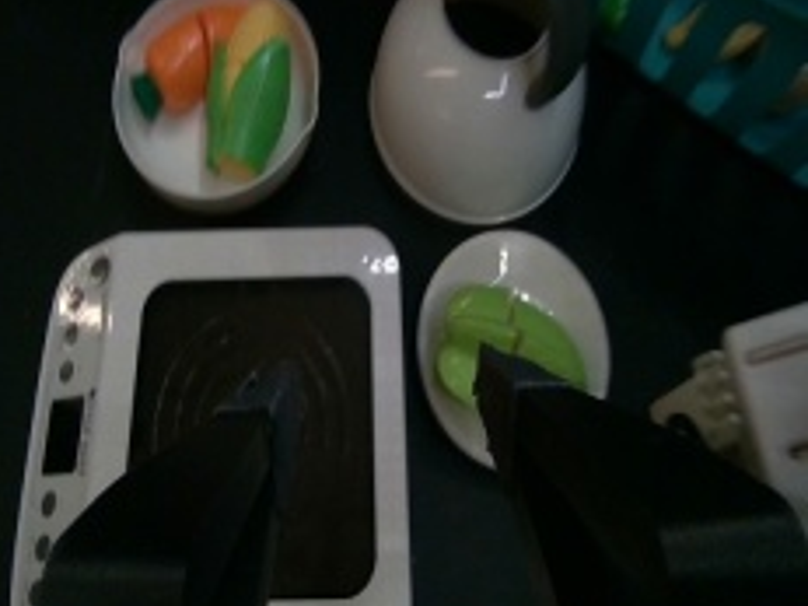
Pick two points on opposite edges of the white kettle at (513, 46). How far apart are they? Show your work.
Actual size ≈ 9.5 cm
Opposite edges: (387, 35), (582, 53)
Apparent size = √((582 − 387)² + (53 − 35)²) = 196 px
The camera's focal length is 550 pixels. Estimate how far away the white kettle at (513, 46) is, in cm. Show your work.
Distance from the camera = focal length × actual size ÷ apparent size = 550 × 9.5 ÷ 196 = 26.7 cm
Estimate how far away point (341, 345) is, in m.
0.26
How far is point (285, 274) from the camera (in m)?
0.26
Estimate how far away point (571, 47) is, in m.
0.23
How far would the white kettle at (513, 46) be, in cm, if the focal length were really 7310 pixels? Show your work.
Distance from the camera = focal length × actual size ÷ apparent size = 7310 × 9.5 ÷ 196 = 354.3 cm
